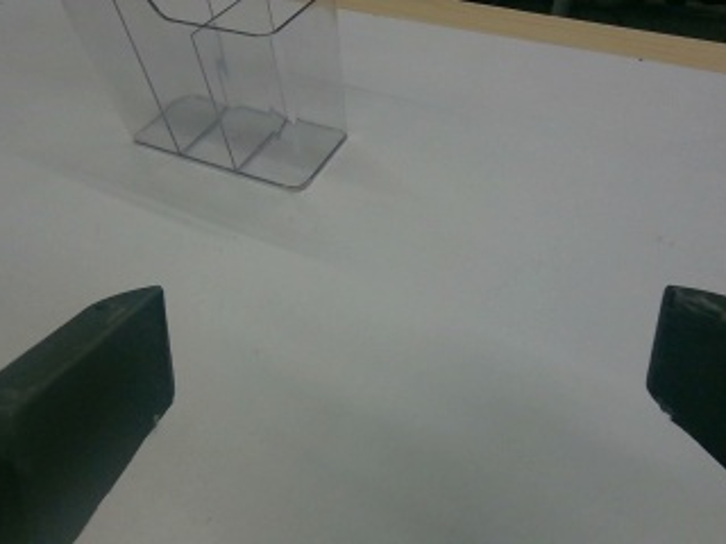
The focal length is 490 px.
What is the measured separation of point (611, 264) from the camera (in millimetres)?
224

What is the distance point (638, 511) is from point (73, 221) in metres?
0.286

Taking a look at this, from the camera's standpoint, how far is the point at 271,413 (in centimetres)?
18.8

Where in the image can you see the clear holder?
(221, 87)

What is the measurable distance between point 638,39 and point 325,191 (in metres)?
0.301

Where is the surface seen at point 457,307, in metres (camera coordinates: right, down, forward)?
(0.041, 0.015, 0.214)

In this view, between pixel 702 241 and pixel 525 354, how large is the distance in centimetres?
10.9

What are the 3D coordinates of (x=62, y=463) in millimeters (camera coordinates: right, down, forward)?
(-39, 25, 63)

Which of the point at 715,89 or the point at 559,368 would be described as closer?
the point at 559,368

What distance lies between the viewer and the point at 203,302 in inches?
8.80

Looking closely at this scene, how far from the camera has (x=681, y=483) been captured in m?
0.164

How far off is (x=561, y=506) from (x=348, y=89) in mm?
270

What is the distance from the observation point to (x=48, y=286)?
0.235 meters

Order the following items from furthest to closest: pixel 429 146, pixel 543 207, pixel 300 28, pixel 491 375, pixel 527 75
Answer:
pixel 527 75 > pixel 429 146 > pixel 543 207 > pixel 300 28 > pixel 491 375

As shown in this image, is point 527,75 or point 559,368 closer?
point 559,368

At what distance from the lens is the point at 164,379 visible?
0.087 metres

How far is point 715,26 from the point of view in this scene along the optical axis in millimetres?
1542

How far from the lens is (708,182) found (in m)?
0.253
